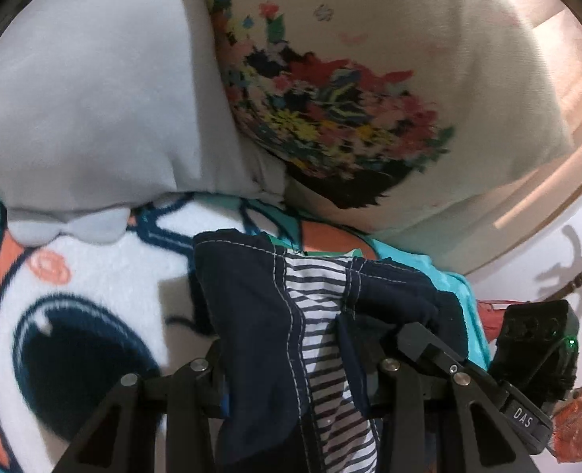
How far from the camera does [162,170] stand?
13.9cm

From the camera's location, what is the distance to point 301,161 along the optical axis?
0.190 metres

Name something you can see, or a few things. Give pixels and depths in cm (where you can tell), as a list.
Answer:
- cartoon blanket (98, 289): 11.6 cm
- pale grey pillow (86, 118)
- pants (253, 305): 10.1 cm
- wooden headboard (567, 118)

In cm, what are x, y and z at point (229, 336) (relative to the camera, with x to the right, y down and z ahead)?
(-2.6, 4.1, 9.2)

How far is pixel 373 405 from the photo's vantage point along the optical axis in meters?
0.059

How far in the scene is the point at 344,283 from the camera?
122mm

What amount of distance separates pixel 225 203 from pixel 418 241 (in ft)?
1.259

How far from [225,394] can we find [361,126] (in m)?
0.159

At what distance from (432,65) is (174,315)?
0.216 metres

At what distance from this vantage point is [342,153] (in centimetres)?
16.7

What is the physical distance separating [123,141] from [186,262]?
9.7 centimetres

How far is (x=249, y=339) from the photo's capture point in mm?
92

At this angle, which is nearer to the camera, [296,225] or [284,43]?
[284,43]

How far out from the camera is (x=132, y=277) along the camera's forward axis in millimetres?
136

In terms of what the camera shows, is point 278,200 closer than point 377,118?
No

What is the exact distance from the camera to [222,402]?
0.064m

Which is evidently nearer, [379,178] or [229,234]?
[229,234]

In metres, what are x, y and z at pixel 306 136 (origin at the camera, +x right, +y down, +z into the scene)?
(0.011, -0.069, 0.159)
